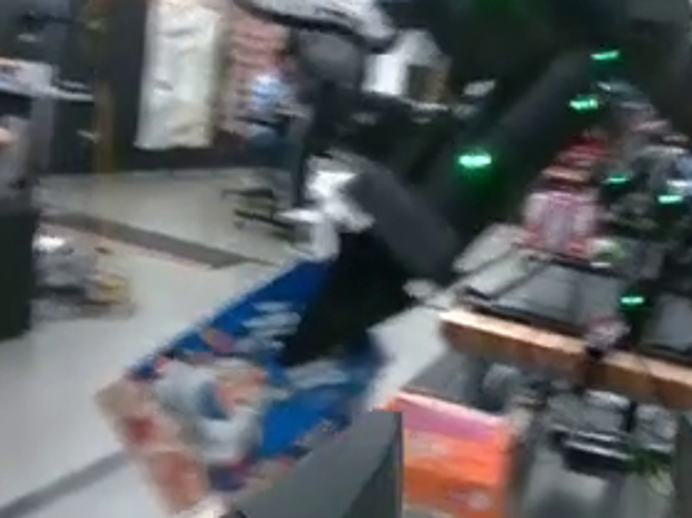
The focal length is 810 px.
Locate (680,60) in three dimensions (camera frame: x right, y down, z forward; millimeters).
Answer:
(179, -107, 413)

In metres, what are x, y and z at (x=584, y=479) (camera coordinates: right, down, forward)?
(0.840, 0.780, 2.711)

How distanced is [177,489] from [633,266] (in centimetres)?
157.8

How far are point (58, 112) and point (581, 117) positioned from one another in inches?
175.47

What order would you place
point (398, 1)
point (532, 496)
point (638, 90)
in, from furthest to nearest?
1. point (532, 496)
2. point (638, 90)
3. point (398, 1)

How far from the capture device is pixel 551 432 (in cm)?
284.6

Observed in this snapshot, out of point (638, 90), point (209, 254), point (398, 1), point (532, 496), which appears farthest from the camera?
point (209, 254)

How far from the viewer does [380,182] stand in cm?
33.1

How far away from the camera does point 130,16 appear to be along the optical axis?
4.892m

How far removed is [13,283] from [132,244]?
2034 mm

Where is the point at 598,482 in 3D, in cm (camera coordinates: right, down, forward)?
(89.9, 79.6, 272.5)

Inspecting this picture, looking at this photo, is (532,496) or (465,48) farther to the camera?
(532,496)

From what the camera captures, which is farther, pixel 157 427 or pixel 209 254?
pixel 209 254

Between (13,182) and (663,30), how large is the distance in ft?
12.981

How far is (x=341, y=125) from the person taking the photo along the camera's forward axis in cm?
39.4

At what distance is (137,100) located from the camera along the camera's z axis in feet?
16.528

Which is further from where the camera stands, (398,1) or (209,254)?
(209,254)

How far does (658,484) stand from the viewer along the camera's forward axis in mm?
2688

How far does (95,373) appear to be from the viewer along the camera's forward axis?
11.385 feet

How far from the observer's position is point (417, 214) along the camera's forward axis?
333mm

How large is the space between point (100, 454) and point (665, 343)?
6.231ft

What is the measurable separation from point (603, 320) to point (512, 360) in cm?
32.0

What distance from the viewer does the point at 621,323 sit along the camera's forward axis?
5.875 feet
